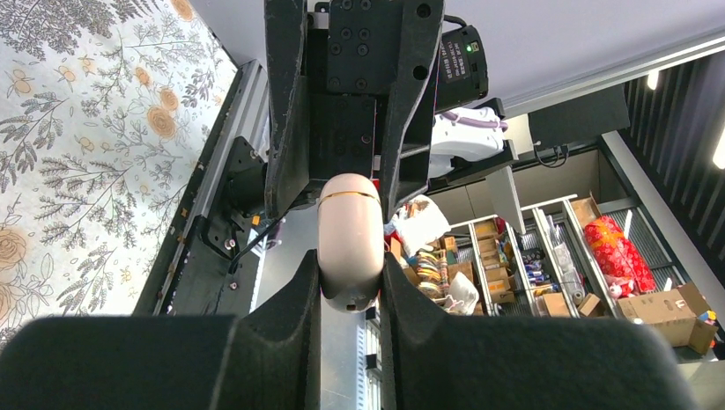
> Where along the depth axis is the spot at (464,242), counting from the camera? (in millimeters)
4309
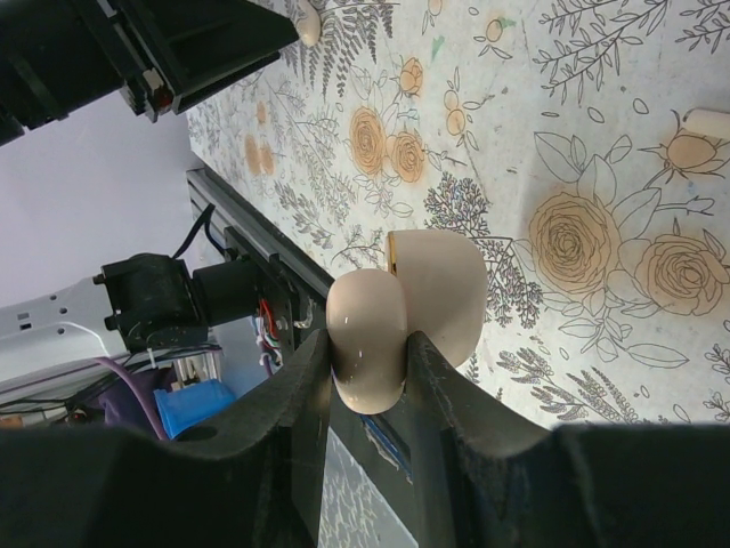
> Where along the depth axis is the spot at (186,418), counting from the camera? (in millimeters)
808
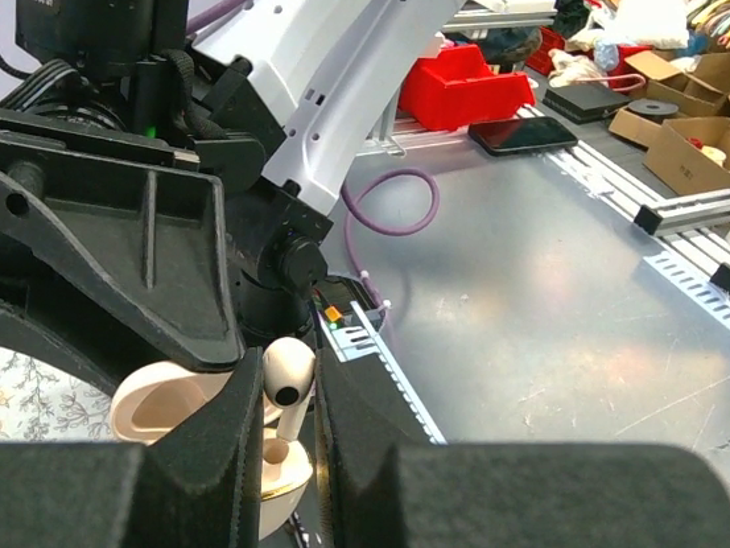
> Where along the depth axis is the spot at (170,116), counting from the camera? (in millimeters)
279
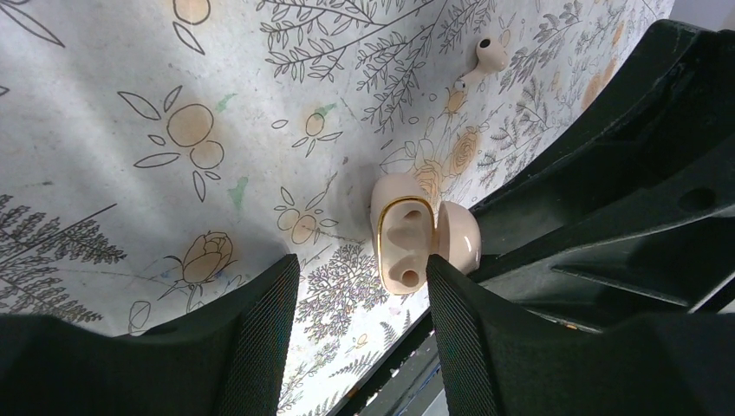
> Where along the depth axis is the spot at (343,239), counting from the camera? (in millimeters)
169
